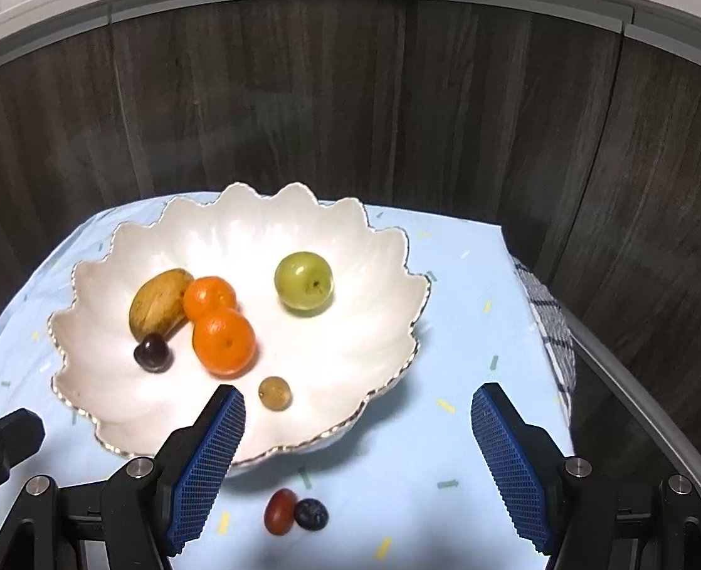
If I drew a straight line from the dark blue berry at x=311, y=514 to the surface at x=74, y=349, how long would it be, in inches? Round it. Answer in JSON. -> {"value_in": 8}
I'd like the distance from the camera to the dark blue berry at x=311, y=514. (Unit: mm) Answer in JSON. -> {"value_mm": 193}
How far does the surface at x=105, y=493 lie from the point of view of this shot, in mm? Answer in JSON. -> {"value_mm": 62}
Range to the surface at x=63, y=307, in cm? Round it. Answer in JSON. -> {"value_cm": 32}
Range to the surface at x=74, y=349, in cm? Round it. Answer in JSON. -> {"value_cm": 23}
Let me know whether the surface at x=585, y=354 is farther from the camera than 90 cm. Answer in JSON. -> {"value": false}
